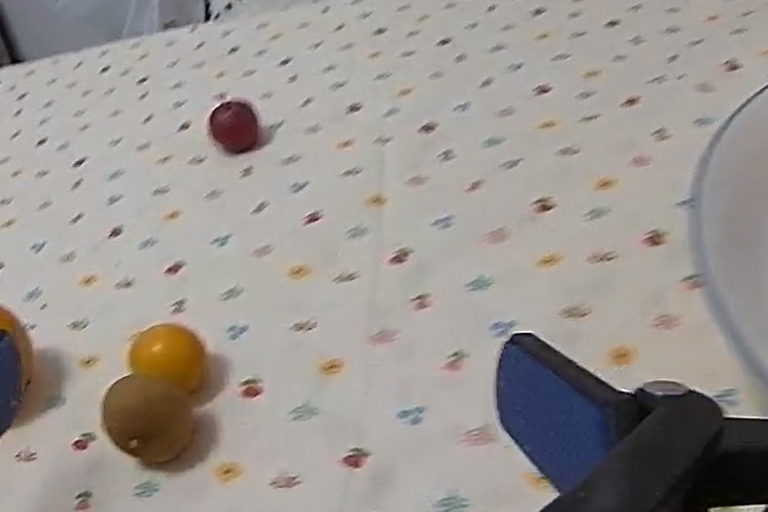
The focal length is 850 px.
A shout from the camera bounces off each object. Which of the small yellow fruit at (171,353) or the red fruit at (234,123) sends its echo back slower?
the red fruit
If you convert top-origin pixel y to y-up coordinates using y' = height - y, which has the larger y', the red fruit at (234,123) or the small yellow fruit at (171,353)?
the red fruit
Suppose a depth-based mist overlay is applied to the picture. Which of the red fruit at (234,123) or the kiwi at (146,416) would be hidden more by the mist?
the red fruit
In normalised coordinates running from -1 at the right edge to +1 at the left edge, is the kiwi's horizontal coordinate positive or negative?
positive
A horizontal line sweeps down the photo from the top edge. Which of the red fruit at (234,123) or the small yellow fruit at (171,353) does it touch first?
the red fruit
